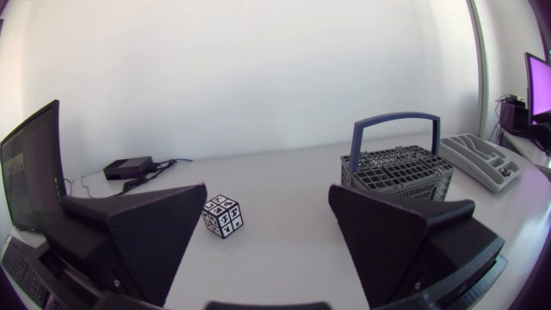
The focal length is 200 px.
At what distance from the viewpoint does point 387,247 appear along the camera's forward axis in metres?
0.051

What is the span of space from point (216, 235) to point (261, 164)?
357mm

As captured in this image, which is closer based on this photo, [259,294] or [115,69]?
[259,294]

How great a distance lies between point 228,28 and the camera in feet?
2.184

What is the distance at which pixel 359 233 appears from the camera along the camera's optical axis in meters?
0.070

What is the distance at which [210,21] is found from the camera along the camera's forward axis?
0.653 metres

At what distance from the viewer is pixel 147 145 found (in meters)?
0.799

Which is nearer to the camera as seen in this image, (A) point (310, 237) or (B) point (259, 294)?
(B) point (259, 294)

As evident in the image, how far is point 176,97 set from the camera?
0.741 meters

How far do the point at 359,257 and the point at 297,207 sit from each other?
38.2cm

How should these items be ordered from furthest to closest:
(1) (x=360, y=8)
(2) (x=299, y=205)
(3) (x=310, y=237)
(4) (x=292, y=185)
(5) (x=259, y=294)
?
(1) (x=360, y=8)
(4) (x=292, y=185)
(2) (x=299, y=205)
(3) (x=310, y=237)
(5) (x=259, y=294)

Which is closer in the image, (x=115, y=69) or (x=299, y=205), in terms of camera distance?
(x=299, y=205)

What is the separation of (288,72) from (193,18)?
46.0cm

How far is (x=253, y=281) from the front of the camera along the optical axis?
25.2 cm

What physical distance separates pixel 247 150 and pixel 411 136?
0.788 meters

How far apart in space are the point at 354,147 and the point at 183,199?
0.941 feet

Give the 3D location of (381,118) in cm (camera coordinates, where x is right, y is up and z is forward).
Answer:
(19.4, 3.7, 28.9)

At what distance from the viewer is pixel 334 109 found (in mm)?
764

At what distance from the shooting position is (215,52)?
694mm

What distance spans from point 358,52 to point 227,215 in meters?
0.766

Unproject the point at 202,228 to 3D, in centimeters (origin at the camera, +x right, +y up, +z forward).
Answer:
(-14.4, -19.6, 38.7)

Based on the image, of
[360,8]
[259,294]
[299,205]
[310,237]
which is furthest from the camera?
[360,8]

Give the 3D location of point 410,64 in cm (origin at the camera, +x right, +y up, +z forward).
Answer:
(68.2, 36.5, 69.6)
